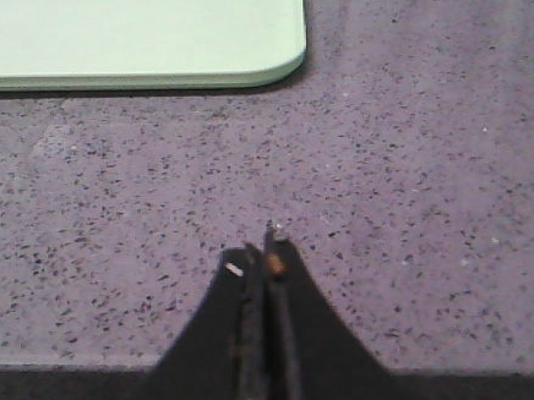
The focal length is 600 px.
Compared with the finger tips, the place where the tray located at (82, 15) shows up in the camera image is higher.
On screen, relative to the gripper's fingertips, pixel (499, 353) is lower.
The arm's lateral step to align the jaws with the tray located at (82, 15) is 12.1 cm to the left.
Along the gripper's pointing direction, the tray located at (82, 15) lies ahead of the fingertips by 32.1 cm.
